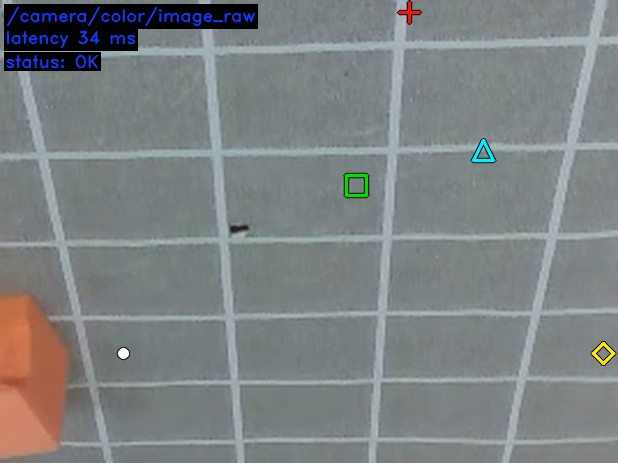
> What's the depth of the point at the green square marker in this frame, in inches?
16.1
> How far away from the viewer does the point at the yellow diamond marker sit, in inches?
18.9
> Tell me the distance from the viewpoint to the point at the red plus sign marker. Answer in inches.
14.0
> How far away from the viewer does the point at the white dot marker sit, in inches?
18.6
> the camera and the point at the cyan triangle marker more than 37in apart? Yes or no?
no
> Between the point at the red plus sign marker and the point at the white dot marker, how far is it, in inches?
6.9
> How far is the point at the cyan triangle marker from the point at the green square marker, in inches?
1.5
